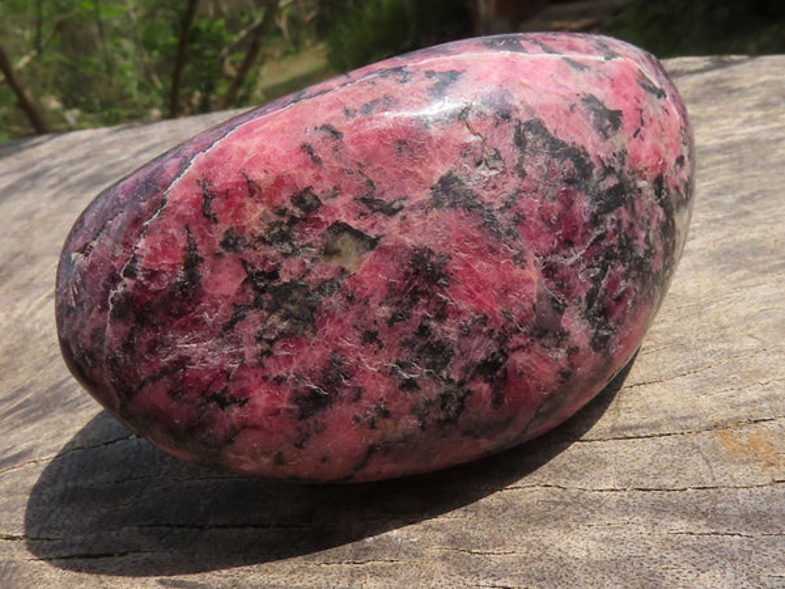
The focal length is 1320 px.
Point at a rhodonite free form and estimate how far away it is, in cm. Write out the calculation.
Position in the image: (386, 259)
Opposite edges: (72, 369), (690, 160)
Span in the image = sqrt((690 - 72)**2 + (369 - 160)**2) = 652 px
Real span ~ 12.0 cm
Distance = focal length * real span / span in the image = 1320 * 12.0 / 652 = 24.3 cm
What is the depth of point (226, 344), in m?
0.239
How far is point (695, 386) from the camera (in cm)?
27.2
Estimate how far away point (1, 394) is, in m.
0.329
